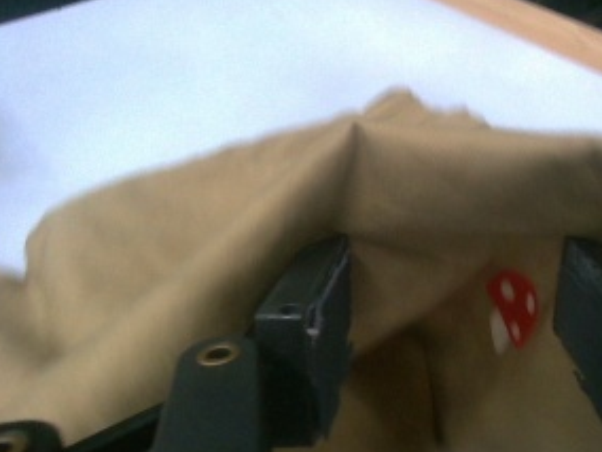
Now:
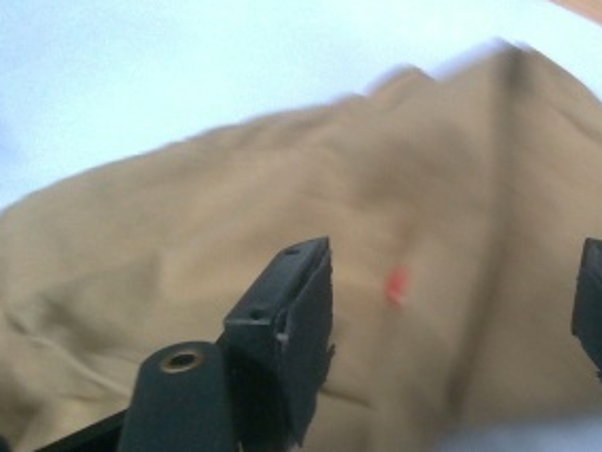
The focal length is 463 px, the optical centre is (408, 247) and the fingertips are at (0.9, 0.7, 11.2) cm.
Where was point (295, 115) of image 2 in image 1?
[301, 129]
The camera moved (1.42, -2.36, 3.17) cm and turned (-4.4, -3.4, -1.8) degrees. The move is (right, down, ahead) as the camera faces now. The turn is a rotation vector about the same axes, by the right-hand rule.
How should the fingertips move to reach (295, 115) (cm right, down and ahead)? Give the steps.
In image 1: (301, 129)
Lens distortion: small
Without the rotation = (301, 129) rotated by (4.4, 3.4, 1.8) degrees = (332, 89)
Shift in x = 332 - 295 = 37 px
Pixels from centre = 332 - 408 = -76 px
Depth = (focal length * move right - pixels from centre * move ahead) / shift = (463 * 1.42 - (-76) * 3.17) / 37 = (657.46 - (-240.92)) / 37 = 898.38 / 37 = 24.3 cm
Right of the camera = (x - centre x) * depth / focal length = (295 - 408) * 24.3 / 463 = -5.9 cm
Down from the camera = (y - centre y) * depth / focal length = (115 - 247) * 24.3 / 463 = -6.9 cm
Offset = (right, down, depth) - fingertips = (-5.9, -6.9, 24.3) - (0.9, 0.7, 11.2) = (-6.8, -7.6, 13.1) cm
Between the fingers? no
